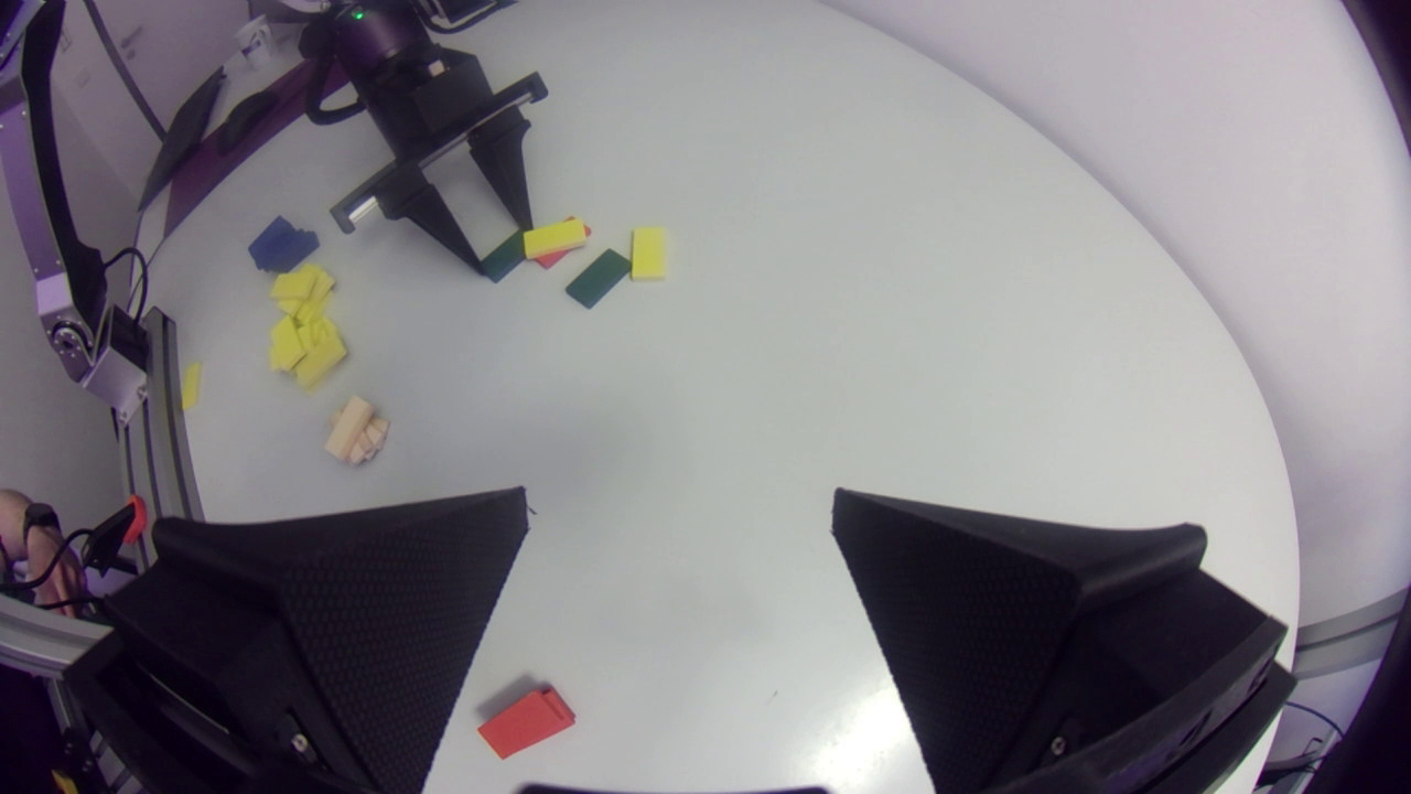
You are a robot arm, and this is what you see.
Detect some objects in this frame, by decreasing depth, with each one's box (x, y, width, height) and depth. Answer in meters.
- dark green block: [481, 232, 44, 51], 0.327 m
- yellow block: [524, 218, 62, 41], 0.324 m
- yellow block: [631, 227, 34, 53], 0.322 m
- dark green block: [566, 249, 65, 60], 0.318 m
- blue block: [248, 216, 72, 57], 0.313 m
- yellow block: [270, 269, 46, 32], 0.288 m
- yellow block: [294, 332, 53, 62], 0.278 m
- yellow block: [270, 316, 36, 56], 0.271 m
- wooden block: [325, 396, 49, 65], 0.261 m
- red block: [478, 687, 97, 72], 0.194 m

